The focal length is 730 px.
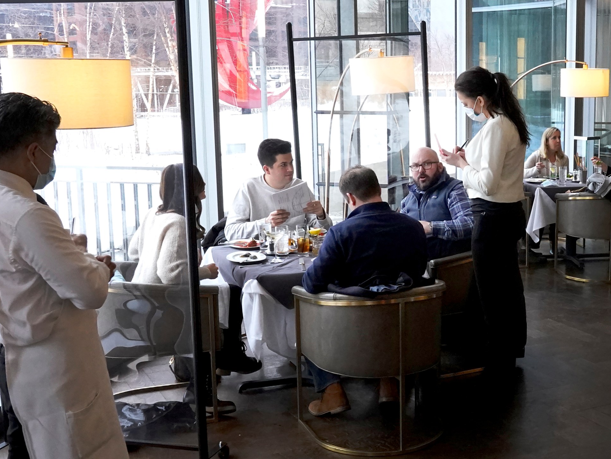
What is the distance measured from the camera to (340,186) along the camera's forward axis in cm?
336

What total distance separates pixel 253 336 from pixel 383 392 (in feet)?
2.24

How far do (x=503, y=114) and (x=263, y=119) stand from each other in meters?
2.49

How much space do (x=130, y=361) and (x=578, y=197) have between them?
4.31 metres

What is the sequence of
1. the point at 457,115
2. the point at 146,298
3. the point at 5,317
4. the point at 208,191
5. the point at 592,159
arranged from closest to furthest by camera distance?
the point at 5,317 < the point at 146,298 < the point at 208,191 < the point at 592,159 < the point at 457,115

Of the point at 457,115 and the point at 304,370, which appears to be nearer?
the point at 304,370

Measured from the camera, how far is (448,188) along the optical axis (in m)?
4.13

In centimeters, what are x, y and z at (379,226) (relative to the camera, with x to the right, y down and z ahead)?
(32, -1, 317)

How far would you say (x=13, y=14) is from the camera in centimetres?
262

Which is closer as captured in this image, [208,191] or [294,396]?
[294,396]

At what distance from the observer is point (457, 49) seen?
788 centimetres

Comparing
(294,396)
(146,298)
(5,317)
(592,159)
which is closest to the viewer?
(5,317)

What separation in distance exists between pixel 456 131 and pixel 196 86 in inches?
146

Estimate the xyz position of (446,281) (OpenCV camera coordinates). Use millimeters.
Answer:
(704, 260, 3653)

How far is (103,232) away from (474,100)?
207 centimetres

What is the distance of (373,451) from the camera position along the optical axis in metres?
3.10

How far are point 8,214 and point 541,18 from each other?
8118 mm

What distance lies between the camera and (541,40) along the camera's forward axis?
872cm

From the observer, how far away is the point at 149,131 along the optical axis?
2.59 m

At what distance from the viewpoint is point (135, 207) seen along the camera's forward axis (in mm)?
2660

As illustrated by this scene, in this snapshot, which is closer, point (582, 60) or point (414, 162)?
point (414, 162)

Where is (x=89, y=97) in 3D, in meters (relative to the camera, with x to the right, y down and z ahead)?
(-0.71, -0.43, 2.37)

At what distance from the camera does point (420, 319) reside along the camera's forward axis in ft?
10.2
